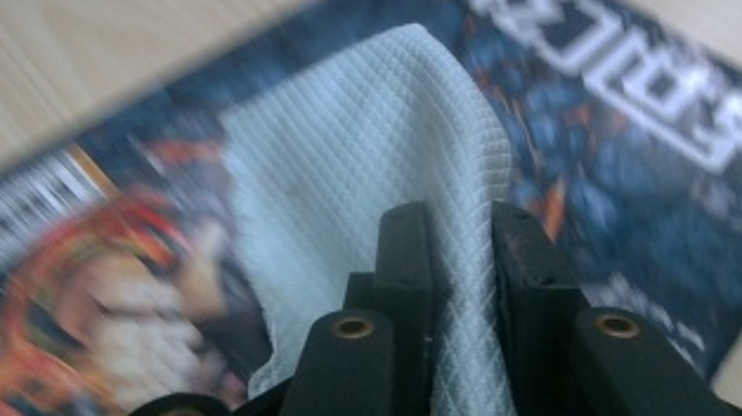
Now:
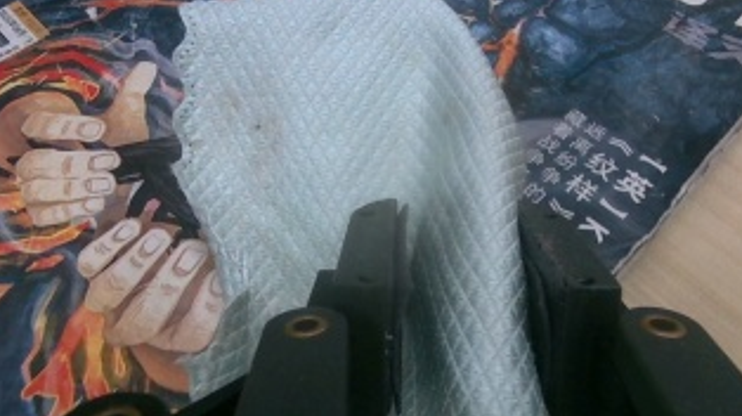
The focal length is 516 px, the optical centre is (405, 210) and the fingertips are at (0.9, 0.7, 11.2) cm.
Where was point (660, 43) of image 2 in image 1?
[688, 212]
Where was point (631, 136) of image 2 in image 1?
[669, 305]
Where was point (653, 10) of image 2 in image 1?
[679, 174]
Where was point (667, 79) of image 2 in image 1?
[697, 249]
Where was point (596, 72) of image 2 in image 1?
[635, 239]
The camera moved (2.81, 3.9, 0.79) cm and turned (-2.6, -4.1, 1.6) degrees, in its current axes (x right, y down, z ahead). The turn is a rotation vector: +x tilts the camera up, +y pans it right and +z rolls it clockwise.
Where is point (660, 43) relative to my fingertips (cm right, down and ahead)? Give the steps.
Same point in image 1: (688, 212)
Lens distortion: small
Corrected for the turn = (688, 212) rotated by (2.6, 4.1, -1.6) degrees = (738, 179)
Parallax in y = 179 − 43 = 136 px
Pixels from centre = 179 − 210 = -31 px
Depth = (focal length × move down − pixels from centre × move ahead) ÷ parallax = (516 × 3.9 − (-31) × 0.79) ÷ 136 = (2012.4 − (-24.49)) ÷ 136 = 2036.89 ÷ 136 = 15.0 cm
Right of the camera = (x − centre x) × depth ÷ focal length = (660 − 405) × 15.0 ÷ 516 = 7.4 cm
Down from the camera = (y − centre y) × depth ÷ focal length = (43 − 210) × 15.0 ÷ 516 = -4.9 cm
Offset = (right, down, depth) − fingertips = (7.4, -4.9, 15.0) − (0.9, 0.7, 11.2) = (6.5, -5.6, 3.8) cm
If I closed now, would that point be between the fingertips? no
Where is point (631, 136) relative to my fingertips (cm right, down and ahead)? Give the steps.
Same point in image 1: (669, 305)
Lens distortion: small
Corrected for the turn = (669, 305) rotated by (2.6, 4.1, -1.6) degrees = (718, 276)
Parallax in y = 276 − 136 = 140 px
Pixels from centre = 276 − 210 = 66 px
Depth = (focal length × move down − pixels from centre × move ahead) ÷ parallax = (516 × 3.9 − 66 × 0.79) ÷ 140 = (2012.4 − 52.14) ÷ 140 = 1960.26 ÷ 140 = 14.0 cm
Right of the camera = (x − centre x) × depth ÷ focal length = (631 − 405) × 14.0 ÷ 516 = 6.1 cm
Down from the camera = (y − centre y) × depth ÷ focal length = (136 − 210) × 14.0 ÷ 516 = -2.0 cm
Offset = (right, down, depth) − fingertips = (6.1, -2.0, 14.0) − (0.9, 0.7, 11.2) = (5.2, -2.7, 2.8) cm
If I closed now, would that point be between the fingertips? no
